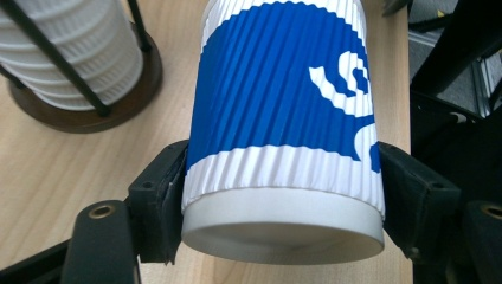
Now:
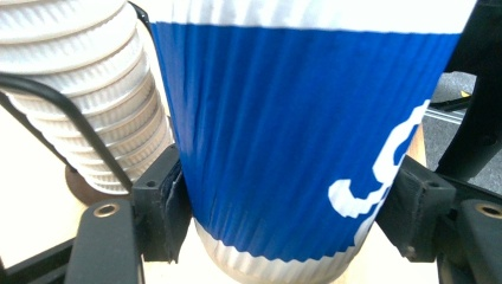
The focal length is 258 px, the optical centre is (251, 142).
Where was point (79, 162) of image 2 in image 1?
[22, 69]
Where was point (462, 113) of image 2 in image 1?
[435, 34]
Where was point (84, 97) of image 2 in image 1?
out of view
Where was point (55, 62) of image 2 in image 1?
out of view
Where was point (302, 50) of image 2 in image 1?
out of view
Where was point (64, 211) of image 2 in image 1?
[19, 132]
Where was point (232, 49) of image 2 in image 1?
out of view
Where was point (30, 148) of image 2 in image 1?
out of view
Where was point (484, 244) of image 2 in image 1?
on the gripper
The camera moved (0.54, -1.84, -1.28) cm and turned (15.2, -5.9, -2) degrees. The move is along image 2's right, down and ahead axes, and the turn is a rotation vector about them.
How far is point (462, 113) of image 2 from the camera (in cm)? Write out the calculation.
Same point in image 1: (435, 34)
Lens distortion: small
With the camera's turn undone = (435, 34) rotated by (-15.2, 5.9, 2) degrees = (466, 109)
Disparity in x = 466 - 462 = 4 px, too small to triangulate
Estimated depth ≈ 122.9 cm
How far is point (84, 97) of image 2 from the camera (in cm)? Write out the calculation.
Same point in image 1: out of view, so can't triangulate
Estimated depth ≈ 13.2 cm
